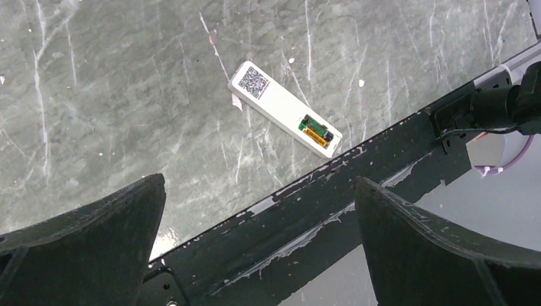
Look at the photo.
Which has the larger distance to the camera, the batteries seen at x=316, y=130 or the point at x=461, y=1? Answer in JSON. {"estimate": "point at x=461, y=1"}
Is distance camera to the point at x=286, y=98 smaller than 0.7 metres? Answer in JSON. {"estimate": true}
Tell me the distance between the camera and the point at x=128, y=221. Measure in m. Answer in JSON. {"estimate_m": 0.113}
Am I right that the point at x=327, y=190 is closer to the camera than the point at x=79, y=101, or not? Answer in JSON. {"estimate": false}
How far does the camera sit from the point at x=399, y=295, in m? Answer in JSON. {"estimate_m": 0.097}
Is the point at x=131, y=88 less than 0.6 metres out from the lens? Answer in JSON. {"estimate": true}
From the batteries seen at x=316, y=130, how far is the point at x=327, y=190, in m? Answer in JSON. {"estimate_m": 0.081}
